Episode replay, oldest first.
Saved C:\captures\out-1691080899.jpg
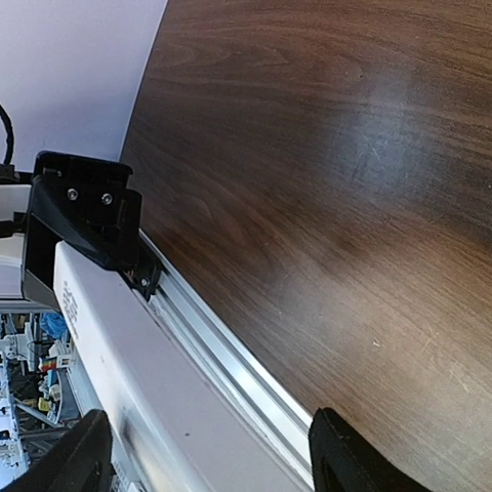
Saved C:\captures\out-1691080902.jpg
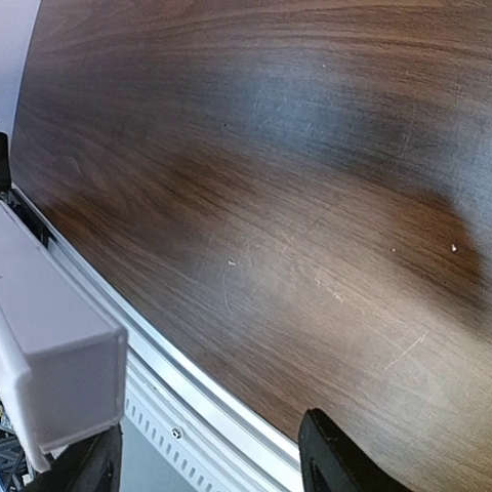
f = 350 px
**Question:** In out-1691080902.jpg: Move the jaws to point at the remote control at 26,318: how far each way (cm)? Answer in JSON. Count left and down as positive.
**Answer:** {"left_cm": 3.5, "down_cm": -5.0}

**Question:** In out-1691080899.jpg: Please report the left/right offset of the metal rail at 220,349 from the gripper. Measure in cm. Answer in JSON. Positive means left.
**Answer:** {"left_cm": -1.5}

